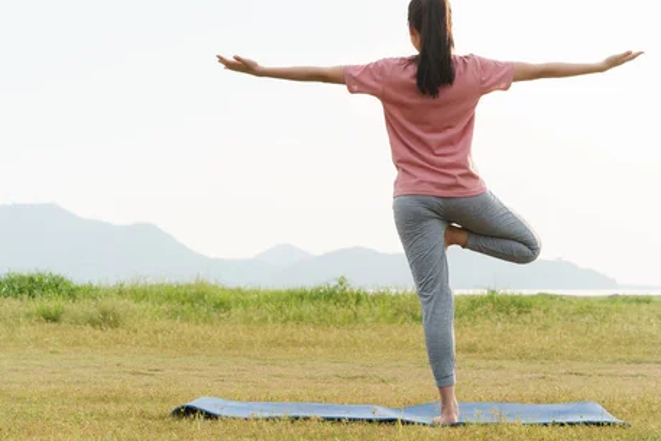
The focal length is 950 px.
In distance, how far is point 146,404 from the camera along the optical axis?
244 inches

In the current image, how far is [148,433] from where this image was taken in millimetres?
4879

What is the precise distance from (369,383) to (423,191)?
10.9 ft

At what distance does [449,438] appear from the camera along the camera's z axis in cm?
452

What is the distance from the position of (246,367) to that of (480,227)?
4.56 m

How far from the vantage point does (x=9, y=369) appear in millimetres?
8599

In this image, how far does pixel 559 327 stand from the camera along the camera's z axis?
12.3m

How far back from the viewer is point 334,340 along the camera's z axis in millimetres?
11270

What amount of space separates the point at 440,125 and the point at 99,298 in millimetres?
10005

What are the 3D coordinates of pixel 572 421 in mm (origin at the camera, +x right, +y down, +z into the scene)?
(1295, 1077, 5101)

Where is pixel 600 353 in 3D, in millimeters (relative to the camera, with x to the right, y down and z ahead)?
(3029, 1491, 10631)

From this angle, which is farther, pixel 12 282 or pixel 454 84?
pixel 12 282

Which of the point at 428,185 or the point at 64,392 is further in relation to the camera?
the point at 64,392

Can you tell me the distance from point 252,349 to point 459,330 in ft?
8.95

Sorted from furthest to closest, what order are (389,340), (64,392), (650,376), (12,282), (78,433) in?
(12,282) → (389,340) → (650,376) → (64,392) → (78,433)

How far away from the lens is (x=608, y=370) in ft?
29.6

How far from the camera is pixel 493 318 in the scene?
509 inches

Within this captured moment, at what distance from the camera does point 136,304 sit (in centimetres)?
1329

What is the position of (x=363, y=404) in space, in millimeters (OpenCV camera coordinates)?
(211, 1161, 6062)

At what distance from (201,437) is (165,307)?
883 cm

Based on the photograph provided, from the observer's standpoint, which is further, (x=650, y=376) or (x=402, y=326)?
(x=402, y=326)

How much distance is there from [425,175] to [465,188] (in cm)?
22

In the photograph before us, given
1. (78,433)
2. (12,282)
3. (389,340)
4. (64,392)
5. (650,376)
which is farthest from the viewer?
(12,282)
